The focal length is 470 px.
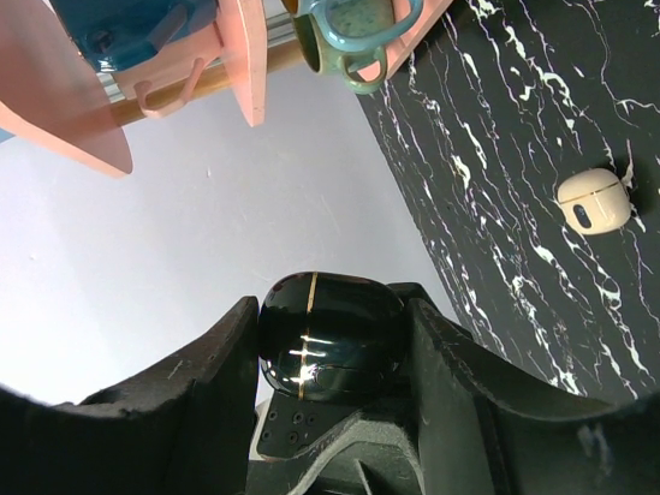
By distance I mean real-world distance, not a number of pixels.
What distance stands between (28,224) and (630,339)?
32.40 inches

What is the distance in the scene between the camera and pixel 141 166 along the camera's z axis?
0.777 metres

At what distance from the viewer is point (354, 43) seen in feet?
1.169

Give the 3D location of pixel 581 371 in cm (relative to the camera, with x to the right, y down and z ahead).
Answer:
(25.0, 12.4, 45.8)

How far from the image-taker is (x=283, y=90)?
81.0cm

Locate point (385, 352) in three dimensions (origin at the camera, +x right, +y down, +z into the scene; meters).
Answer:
(0.016, 0.030, 0.132)

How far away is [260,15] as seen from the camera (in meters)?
0.299

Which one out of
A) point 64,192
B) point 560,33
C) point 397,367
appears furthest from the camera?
point 64,192

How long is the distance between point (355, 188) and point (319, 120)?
13.2 cm

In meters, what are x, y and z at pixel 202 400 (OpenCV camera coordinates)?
(-0.021, 0.025, 0.077)

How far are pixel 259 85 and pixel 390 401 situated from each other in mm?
343

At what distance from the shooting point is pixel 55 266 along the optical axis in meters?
0.749

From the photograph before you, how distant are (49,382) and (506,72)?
76.1cm

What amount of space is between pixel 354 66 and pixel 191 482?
0.451 metres

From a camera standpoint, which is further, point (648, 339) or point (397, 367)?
point (648, 339)

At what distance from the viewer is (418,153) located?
2.049 ft

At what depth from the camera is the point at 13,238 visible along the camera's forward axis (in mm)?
748

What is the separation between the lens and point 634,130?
0.935ft

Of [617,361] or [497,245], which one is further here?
[497,245]

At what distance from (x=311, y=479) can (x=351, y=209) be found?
65.4 centimetres

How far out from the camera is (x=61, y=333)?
0.739m

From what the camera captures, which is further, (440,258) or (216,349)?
(440,258)

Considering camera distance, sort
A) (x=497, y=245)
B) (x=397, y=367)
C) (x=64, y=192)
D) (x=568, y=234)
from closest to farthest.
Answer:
(x=397, y=367)
(x=568, y=234)
(x=497, y=245)
(x=64, y=192)
